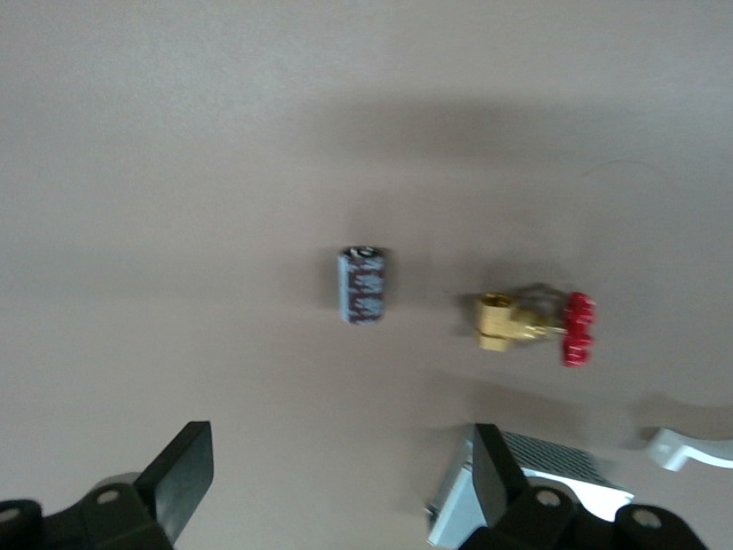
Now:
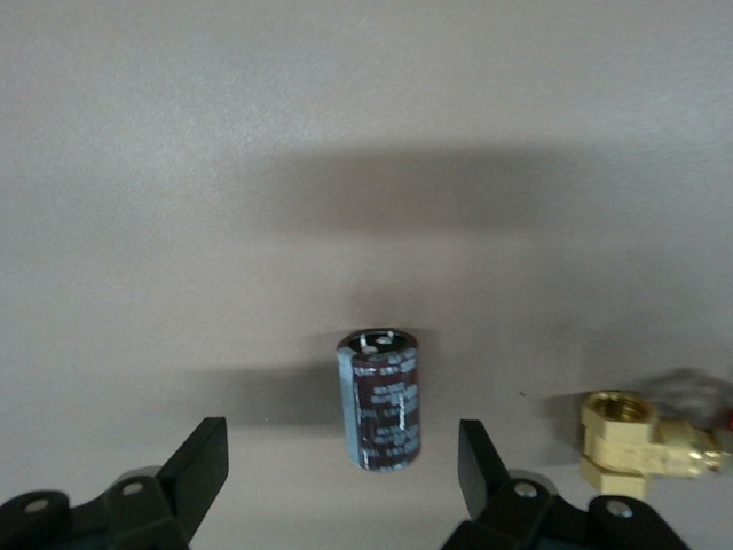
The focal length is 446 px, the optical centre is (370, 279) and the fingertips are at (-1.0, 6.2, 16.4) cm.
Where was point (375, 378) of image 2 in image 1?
[358, 270]
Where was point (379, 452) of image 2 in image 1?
[357, 312]
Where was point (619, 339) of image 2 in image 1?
[504, 263]
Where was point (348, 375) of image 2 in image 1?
[343, 268]
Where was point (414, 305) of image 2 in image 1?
[388, 226]
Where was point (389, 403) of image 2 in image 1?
[365, 285]
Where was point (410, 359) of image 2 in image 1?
[380, 263]
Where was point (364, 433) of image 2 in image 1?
[349, 301]
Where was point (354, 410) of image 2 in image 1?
[345, 288]
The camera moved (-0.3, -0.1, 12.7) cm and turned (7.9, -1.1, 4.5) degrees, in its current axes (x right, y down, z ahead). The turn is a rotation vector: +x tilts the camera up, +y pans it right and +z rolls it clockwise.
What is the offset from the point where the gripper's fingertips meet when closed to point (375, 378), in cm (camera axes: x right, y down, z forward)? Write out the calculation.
Match in image 1: (358, 270)
Lens distortion: small
With the camera's turn undone = (358, 270) rotated by (-7.9, 1.1, -4.5) degrees = (368, 332)
Disparity in y = 332 - 378 = -46 px
Pixels from centre = 332 - 279 = 53 px
Depth = (focal length * move down - pixels from centre * move ahead) / disparity = (446 * (-0.1) - 53 * 12.7) / (-46) = (-44.6 - 673.1) / (-46) = -717.7 / (-46) = 15.6 cm
Right of the camera = (x - centre x) * depth / focal length = (375 - 370) * 15.6 / 446 = 0.2 cm
Down from the camera = (y - centre y) * depth / focal length = (378 - 279) * 15.6 / 446 = 3.5 cm
From the fingertips = (right, down, depth) - fingertips = (0.2, 3.5, 15.6) - (-1.0, 6.2, 16.4) = (1.2, -2.7, -0.8) cm
Between the fingers? no
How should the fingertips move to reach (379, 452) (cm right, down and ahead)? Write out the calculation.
Match in image 1: (357, 312)
Lens distortion: small
With the camera's turn undone = (357, 312) rotated by (-7.9, 1.1, -4.5) degrees = (371, 375)
Disparity in y = 375 - 452 = -77 px
Pixels from centre = 375 - 279 = 96 px
Depth = (focal length * move down - pixels from centre * move ahead) / disparity = (446 * (-0.1) - 96 * 12.7) / (-77) = (-44.6 - 1219.2) / (-77) = -1263.8 / (-77) = 16.4 cm
Right of the camera = (x - centre x) * depth / focal length = (379 - 370) * 16.4 / 446 = 0.3 cm
Down from the camera = (y - centre y) * depth / focal length = (452 - 279) * 16.4 / 446 = 6.4 cm
From the fingertips = (right, down, depth) - fingertips = (0.3, 6.4, 16.4) - (-1.0, 6.2, 16.4) = (1.3, 0.2, 0.0) cm
Between the fingers? yes
